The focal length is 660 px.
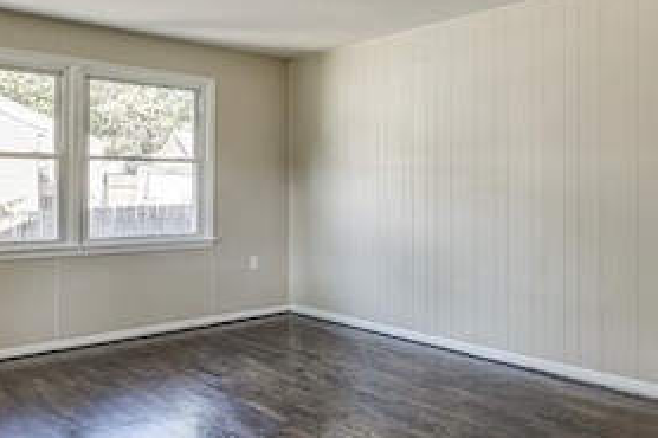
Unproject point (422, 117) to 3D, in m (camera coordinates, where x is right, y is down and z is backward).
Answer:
(0.76, -0.81, -5.10)

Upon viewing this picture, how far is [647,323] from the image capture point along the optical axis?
3686 mm

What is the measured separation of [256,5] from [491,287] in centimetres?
255

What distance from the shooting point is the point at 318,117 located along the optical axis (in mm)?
6133

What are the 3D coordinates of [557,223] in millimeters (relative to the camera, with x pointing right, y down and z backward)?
(1496, 29, -4148)

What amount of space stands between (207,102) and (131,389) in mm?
2669

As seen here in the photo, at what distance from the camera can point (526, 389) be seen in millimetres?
3933

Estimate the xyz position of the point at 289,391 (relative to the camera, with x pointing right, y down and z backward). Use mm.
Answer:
(-212, 1028, -4031)

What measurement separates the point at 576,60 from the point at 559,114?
0.36m

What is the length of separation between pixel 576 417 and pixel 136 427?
2.29 m

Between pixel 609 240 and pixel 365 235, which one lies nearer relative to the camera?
pixel 609 240

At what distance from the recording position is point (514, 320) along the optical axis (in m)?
4.45

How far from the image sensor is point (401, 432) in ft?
11.0

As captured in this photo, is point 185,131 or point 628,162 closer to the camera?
point 628,162

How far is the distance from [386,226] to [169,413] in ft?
7.93

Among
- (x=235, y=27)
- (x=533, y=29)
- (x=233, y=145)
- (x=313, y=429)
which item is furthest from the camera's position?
(x=233, y=145)

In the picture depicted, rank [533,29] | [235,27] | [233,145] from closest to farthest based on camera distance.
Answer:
1. [533,29]
2. [235,27]
3. [233,145]

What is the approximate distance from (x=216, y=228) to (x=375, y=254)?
1.45m

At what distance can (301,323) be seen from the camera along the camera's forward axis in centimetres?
598

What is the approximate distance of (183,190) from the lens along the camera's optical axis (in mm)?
5888

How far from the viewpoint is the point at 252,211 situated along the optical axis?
6229 millimetres

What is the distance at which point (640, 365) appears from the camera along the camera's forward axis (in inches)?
147

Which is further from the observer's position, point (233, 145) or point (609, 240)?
point (233, 145)
